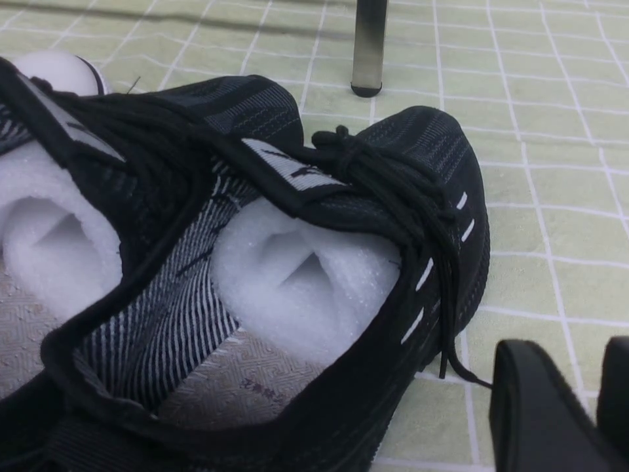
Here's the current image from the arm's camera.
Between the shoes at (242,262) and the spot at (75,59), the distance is 19.8 cm.
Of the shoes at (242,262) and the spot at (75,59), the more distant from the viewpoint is the spot at (75,59).
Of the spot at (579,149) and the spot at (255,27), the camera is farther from the spot at (255,27).
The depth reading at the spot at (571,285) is 29.8 cm.
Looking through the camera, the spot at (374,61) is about 41.8 cm away.
